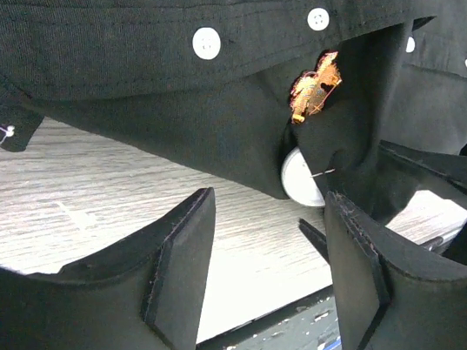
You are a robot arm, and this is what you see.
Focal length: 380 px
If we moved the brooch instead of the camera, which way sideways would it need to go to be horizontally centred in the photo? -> left
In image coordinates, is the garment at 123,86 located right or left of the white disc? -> left
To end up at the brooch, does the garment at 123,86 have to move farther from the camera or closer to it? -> farther
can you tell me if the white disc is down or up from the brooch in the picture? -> down
